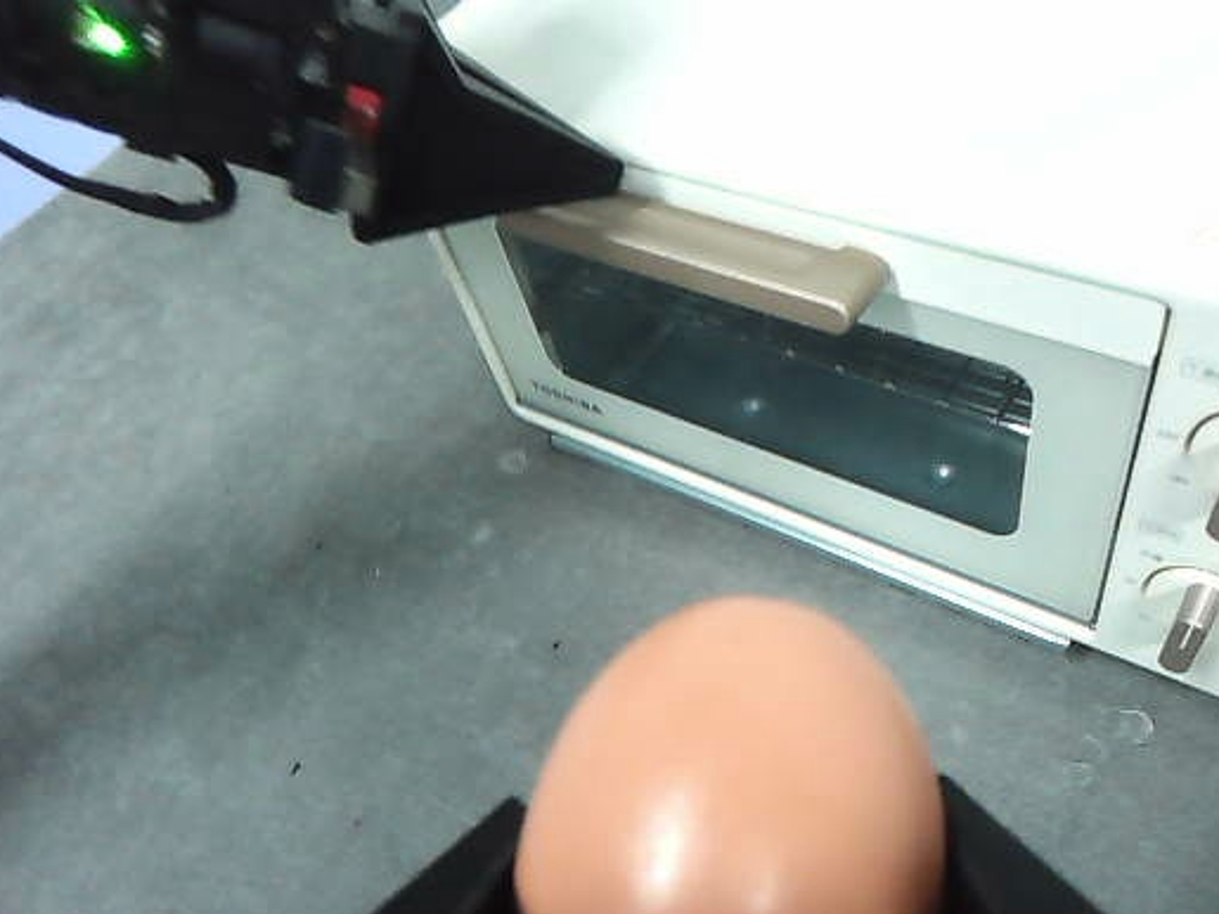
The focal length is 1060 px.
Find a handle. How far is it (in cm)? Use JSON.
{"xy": [784, 278], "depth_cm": 31.7}
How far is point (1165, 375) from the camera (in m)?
0.295
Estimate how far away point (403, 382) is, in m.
0.600
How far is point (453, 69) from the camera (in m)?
0.306
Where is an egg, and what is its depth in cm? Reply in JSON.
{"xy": [732, 863], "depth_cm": 8.6}
